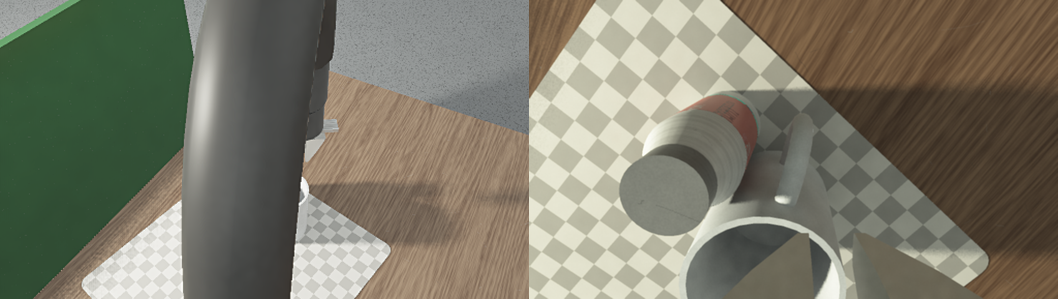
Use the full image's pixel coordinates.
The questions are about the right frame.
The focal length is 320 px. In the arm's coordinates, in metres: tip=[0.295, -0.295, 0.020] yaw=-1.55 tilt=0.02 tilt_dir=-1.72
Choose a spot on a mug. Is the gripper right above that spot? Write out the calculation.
Mug: at (767, 207)
Going straight down, the gripper lands at: (812, 150)
Offset right in the image ~ -0.024 m
Offset up in the image ~ 0.000 m
Image right, in the arm's axes = (cos(yaw), sin(yaw)) = (cos(-1.55), sin(-1.55)) = (0.021, -1.000)
Image up, in the arm's axes = (-sin(yaw), cos(yaw)) = (1.000, 0.021)
Move = offset right * image right + offset up * image up = -0.024 * (0.021, -1.000) + 0.000 * (1.000, 0.021) = (-0.001, 0.024) m
Goal = tip + move = (0.295, -0.295) + (-0.001, 0.024) = (0.294, -0.271) m
Distance to move = sqrt((-0.001)**2 + 0.024**2) = 0.024 m
Lined up (within 0.02 m)? 0.024 >= 0.02, so no
